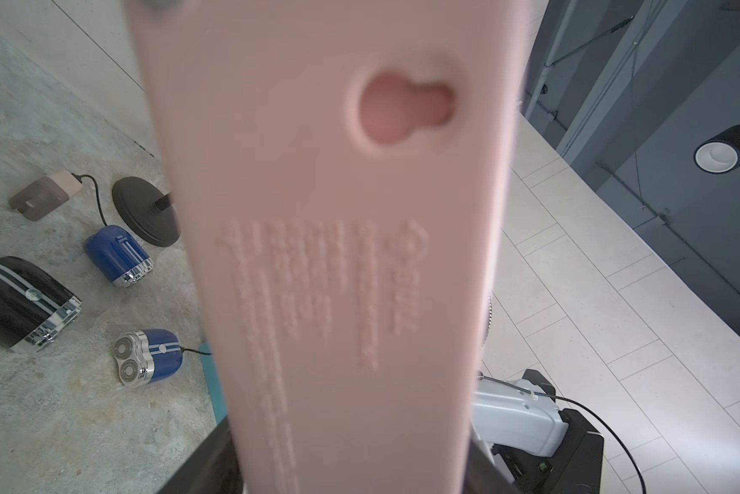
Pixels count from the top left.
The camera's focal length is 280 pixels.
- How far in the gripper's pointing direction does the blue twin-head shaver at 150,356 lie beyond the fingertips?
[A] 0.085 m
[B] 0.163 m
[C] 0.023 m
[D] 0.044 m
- B
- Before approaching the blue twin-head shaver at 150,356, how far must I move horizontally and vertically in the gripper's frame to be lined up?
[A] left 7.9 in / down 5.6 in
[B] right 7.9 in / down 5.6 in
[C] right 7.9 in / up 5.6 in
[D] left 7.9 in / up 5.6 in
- A
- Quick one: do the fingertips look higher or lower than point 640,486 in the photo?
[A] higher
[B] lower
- A
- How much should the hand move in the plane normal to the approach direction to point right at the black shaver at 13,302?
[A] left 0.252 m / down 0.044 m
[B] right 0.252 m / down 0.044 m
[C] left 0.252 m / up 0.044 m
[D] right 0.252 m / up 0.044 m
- A
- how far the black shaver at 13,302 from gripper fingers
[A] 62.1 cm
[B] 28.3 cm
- B
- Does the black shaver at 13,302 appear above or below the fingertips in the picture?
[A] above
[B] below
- A
